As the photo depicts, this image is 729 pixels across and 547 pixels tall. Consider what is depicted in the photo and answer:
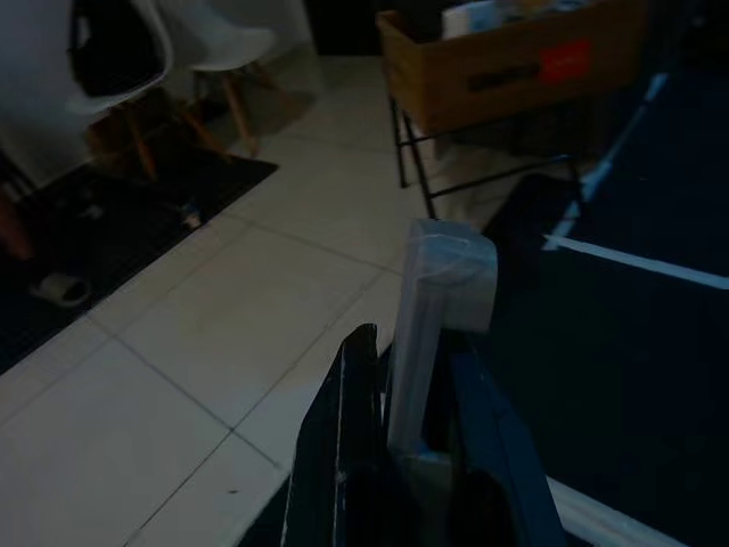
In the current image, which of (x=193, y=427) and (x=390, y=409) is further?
(x=193, y=427)

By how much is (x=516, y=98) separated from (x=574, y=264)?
39.5 cm

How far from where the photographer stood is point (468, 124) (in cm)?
87.5

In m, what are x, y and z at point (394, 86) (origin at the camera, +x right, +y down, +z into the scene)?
(0.062, -0.377, 0.959)

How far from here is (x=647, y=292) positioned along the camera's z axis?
931 millimetres

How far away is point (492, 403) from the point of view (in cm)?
7.4

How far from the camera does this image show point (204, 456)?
37.84 inches

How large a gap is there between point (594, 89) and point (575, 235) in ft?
1.141

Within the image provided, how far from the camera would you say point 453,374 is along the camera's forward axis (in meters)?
0.078

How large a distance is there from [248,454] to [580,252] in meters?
0.843

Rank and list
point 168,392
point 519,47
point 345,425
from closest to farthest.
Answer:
point 345,425 < point 519,47 < point 168,392

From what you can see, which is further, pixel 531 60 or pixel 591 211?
pixel 591 211

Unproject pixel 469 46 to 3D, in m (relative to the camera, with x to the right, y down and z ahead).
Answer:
(0.181, -0.382, 0.794)

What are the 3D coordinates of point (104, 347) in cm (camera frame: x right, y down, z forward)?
(-70.6, 21.3, 125.4)

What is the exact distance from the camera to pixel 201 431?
1.004m

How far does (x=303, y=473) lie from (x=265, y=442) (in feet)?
3.174

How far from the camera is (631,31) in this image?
32.62 inches

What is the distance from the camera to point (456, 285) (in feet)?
0.235

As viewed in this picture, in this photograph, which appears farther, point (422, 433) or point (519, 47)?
point (519, 47)

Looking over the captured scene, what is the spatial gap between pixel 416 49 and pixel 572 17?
0.903 feet

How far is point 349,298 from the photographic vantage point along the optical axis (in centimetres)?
116.3

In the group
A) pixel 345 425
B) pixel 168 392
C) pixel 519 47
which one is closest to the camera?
pixel 345 425

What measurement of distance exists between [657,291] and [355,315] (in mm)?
643
